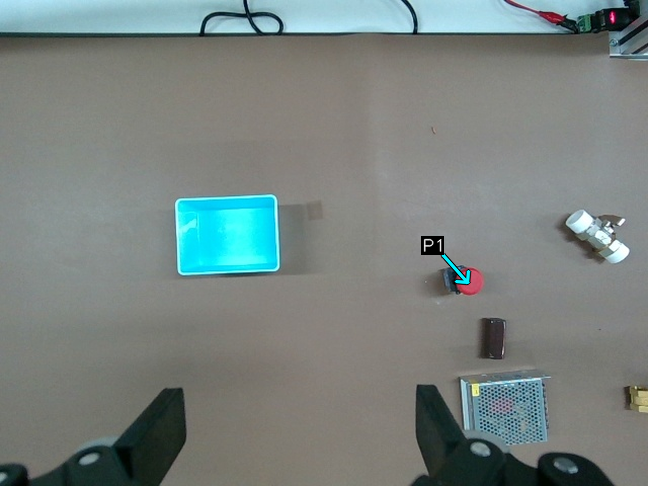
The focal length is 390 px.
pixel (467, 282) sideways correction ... Right: 0.21 metres
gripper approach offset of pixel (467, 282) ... 0.39 metres
